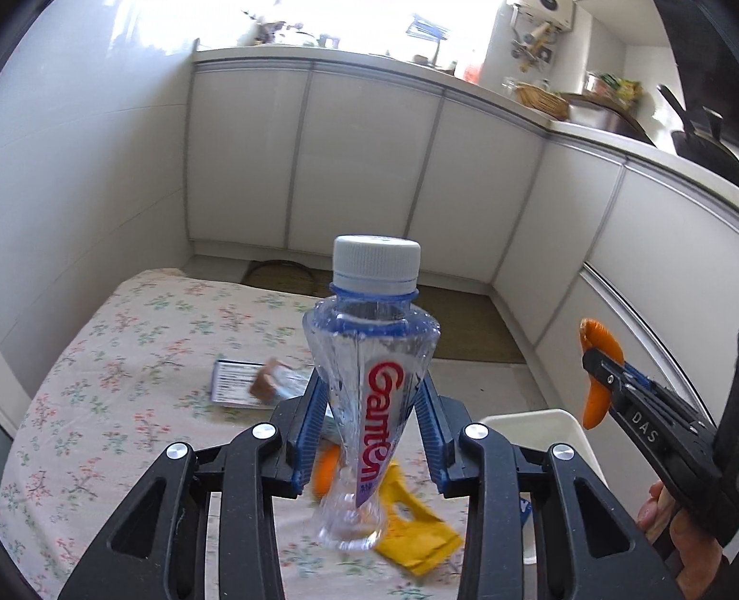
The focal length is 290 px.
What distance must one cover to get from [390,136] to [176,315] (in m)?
0.74

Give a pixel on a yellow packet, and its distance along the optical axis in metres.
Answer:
(416, 532), 0.216 metres

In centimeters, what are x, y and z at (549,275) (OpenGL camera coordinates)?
(54.0, 7.4, -76.7)

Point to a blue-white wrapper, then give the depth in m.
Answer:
(291, 382), 0.300 m

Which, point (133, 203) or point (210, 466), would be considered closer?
point (210, 466)

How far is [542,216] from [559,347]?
429mm

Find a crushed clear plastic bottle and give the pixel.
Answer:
(368, 336)

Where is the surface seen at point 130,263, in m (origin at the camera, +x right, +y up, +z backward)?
(-0.649, 0.100, -0.601)

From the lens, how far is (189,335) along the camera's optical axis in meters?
0.36

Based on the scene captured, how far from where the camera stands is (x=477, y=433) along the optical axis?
75 millimetres

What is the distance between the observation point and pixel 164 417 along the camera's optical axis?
0.869 ft

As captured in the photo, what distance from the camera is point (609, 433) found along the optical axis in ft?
1.45

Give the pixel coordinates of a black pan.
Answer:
(707, 150)

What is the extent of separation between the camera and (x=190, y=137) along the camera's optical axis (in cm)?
72.5

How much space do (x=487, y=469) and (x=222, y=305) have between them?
449 mm

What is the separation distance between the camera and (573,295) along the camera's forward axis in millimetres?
659

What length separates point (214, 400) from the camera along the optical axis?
0.953ft

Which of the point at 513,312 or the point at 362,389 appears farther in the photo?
the point at 513,312

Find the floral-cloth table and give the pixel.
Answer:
(110, 374)

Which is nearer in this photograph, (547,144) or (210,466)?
(210,466)

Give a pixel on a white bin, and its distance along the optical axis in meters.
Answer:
[554, 427], 0.390 meters

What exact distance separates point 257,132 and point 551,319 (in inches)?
40.89

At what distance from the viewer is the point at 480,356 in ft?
2.83
